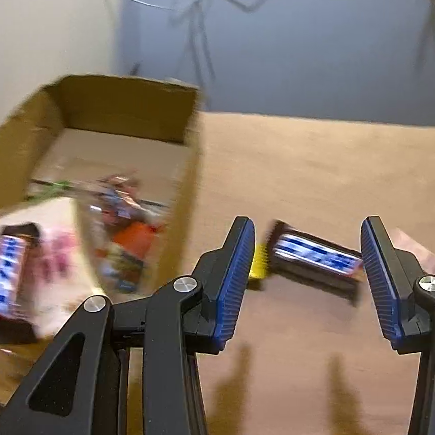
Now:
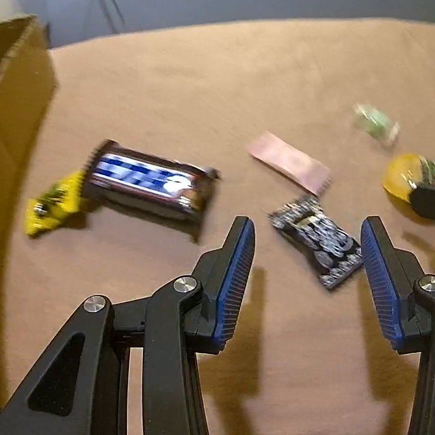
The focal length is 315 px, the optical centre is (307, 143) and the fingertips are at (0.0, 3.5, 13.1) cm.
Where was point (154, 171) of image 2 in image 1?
[330, 253]
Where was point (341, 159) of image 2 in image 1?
out of view
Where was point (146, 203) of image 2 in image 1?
[323, 276]
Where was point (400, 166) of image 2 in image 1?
out of view
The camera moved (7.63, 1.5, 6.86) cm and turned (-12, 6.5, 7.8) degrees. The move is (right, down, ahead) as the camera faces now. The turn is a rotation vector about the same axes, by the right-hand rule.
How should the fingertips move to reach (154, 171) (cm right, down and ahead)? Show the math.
In image 1: (330, 253)
Lens distortion: too large to triangulate
Depth ≈ 14.5 cm
Right of the camera ≈ -7.8 cm
Down from the camera ≈ 1.4 cm
Offset = (right, down, depth) - fingertips = (-7.8, 1.4, 14.5) - (0.0, 3.5, 13.1) = (-7.8, -2.1, 1.4) cm
Between the fingers? no
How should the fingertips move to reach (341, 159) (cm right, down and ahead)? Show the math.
In image 1: out of view, so can't triangulate
Depth ≈ 19.7 cm
Right of the camera = (x - centre x) · depth / focal length = (341 - 307) · 19.7 / 315 = 2.1 cm
Down from the camera = (y - centre y) · depth / focal length = (159 - 143) · 19.7 / 315 = 1.0 cm
Offset = (right, down, depth) - fingertips = (2.1, 1.0, 19.7) - (0.0, 3.5, 13.1) = (2.1, -2.5, 6.6) cm
Between the fingers? no
